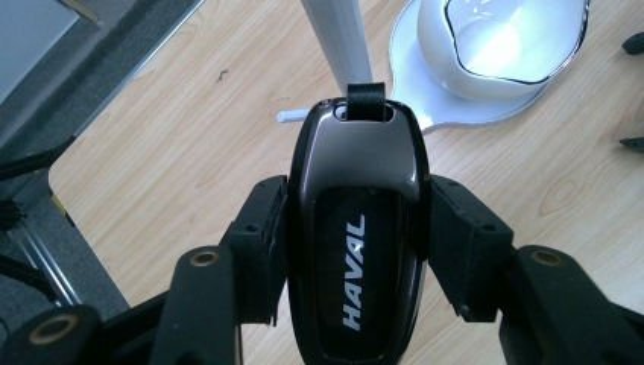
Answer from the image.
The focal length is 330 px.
From the viewpoint of this photo, the spot at pixel (283,76) is 15.6in away.
Along the camera's viewing axis, the spot at pixel (303,195) is 3.6in out.
The straight-line distance between the spot at pixel (303,195) and the spot at pixel (192,38) is 16.7in.
Between the spot at pixel (240,79) and the spot at pixel (439,145), the lens is nearest to the spot at pixel (439,145).
